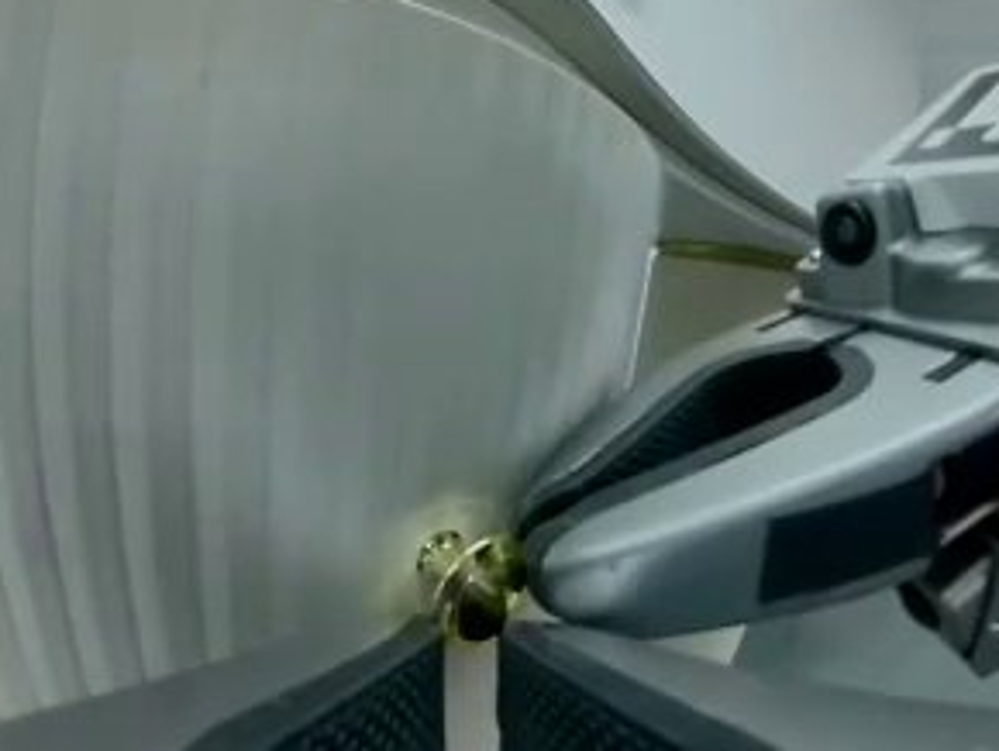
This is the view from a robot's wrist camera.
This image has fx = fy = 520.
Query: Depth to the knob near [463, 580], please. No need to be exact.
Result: Around 9 cm.
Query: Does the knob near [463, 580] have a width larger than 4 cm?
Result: no
